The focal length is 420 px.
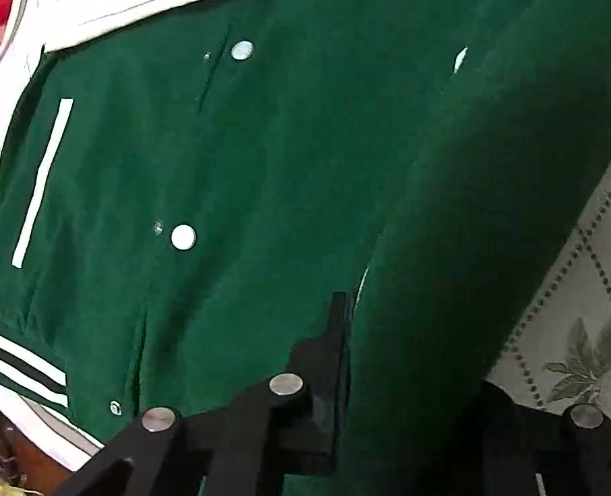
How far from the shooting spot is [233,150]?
245mm

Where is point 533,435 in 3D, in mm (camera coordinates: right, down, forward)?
(44, 40, 68)

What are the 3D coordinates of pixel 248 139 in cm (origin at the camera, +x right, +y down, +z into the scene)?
(-3.5, -6.5, 24.2)

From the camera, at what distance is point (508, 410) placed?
76mm

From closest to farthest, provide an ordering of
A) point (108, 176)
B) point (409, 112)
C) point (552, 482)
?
point (552, 482) → point (409, 112) → point (108, 176)

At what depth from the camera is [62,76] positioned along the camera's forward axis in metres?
0.33

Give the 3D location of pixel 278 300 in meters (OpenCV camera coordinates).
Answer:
(-0.015, 0.028, 0.224)

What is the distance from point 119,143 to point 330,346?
257mm

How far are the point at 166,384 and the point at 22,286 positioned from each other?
7.37 inches

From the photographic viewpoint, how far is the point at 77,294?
288 mm

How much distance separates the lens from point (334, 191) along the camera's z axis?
219 mm

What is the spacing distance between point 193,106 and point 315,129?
0.09 metres

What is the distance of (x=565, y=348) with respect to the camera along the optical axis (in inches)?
7.12

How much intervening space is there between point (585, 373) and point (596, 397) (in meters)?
0.02

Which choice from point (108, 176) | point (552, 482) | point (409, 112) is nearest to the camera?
point (552, 482)

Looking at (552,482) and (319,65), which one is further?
(319,65)

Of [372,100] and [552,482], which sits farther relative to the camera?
[372,100]

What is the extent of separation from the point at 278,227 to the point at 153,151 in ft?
0.38

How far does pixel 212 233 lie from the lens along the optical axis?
24.3 centimetres

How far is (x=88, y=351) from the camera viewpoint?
0.28 meters

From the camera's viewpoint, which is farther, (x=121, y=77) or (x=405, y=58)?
(x=121, y=77)

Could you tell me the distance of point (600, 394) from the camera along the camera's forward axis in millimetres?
169

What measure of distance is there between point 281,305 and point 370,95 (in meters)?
0.12
